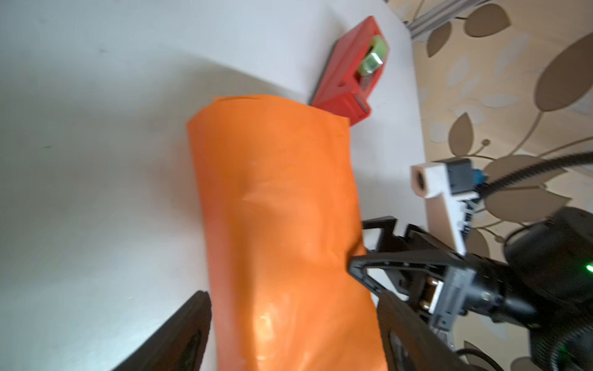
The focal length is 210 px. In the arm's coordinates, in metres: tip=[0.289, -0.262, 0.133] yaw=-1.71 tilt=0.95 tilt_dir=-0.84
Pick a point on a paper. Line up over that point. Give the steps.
Paper: pixel (282, 209)
Spot straight below the gripper: (238, 284)
Offset right in the image ~ 0.022 m
Offset up in the image ~ 0.044 m
Image right, in the arm's axes = (cos(yaw), sin(yaw)) = (cos(-1.71), sin(-1.71)) = (-0.139, -0.990)
Image up, in the arm's axes = (-sin(yaw), cos(yaw)) = (0.990, -0.139)
Move = offset right * image right + offset up * image up = 0.022 * (-0.139, -0.990) + 0.044 * (0.990, -0.139) = (0.041, -0.028) m
Target = tip + move = (0.289, -0.262) + (0.041, -0.028) = (0.330, -0.290) m
Distance to move = sqrt(0.041**2 + (-0.028)**2) = 0.050 m
Already lined up (within 0.02 m)? 0.050 >= 0.02, so no
